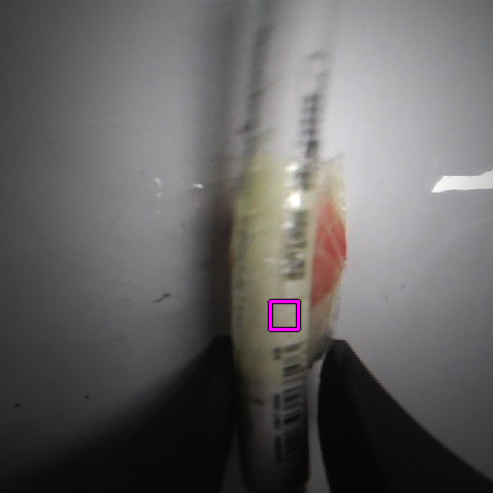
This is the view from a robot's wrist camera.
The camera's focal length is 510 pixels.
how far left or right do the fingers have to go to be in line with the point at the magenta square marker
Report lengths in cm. 0.1 right
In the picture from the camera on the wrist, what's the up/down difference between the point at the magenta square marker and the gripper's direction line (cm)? 2.6 up
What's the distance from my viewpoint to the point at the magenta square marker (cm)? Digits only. 9.1
